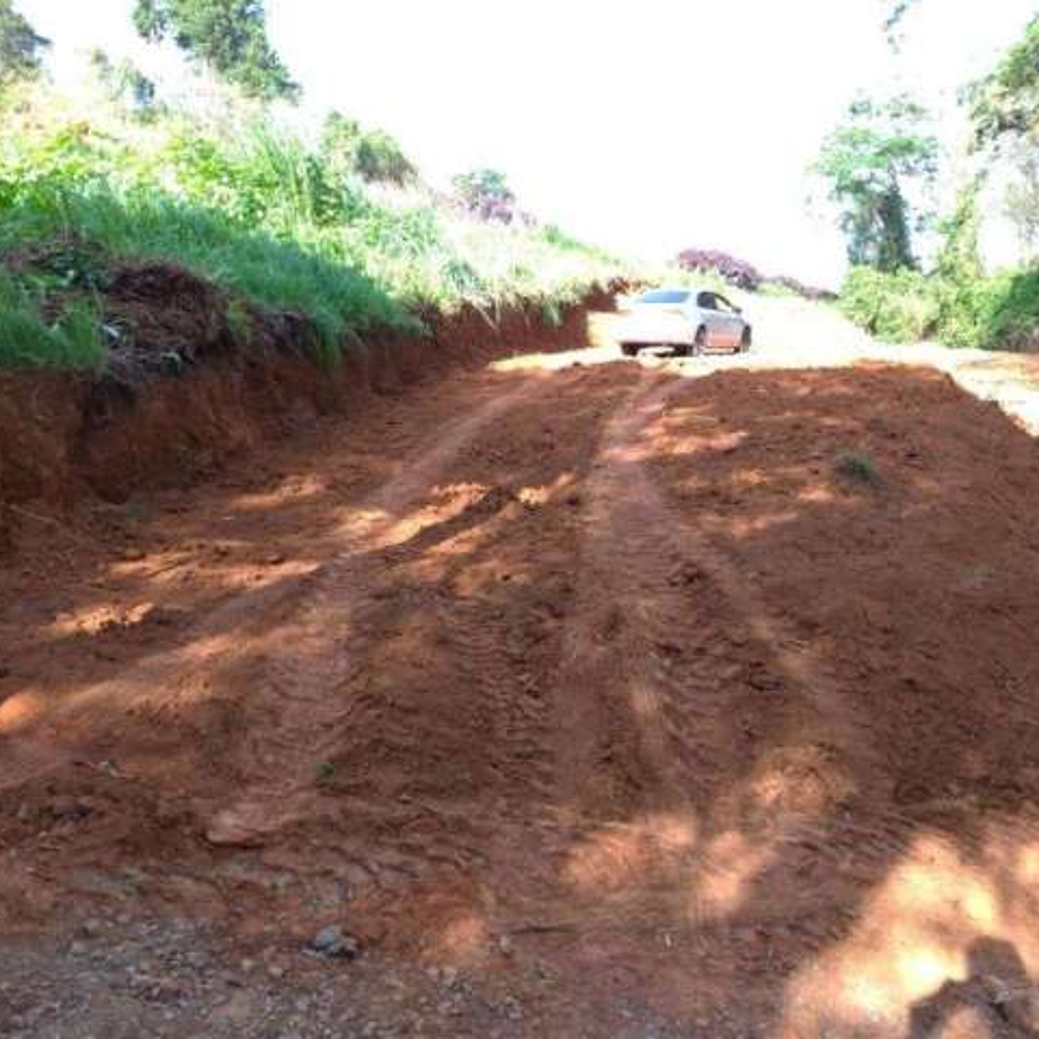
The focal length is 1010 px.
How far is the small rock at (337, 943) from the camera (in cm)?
256.4
